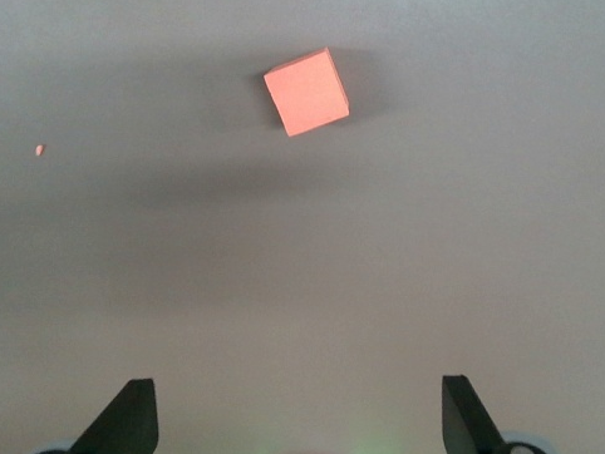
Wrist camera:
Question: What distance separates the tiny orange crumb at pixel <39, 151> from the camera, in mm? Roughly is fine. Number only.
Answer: 534

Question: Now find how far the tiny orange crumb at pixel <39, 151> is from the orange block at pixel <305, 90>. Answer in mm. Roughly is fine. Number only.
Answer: 303

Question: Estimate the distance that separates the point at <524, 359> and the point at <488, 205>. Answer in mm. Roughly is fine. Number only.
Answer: 220

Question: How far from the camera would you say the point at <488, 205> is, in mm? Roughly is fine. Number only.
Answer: 519

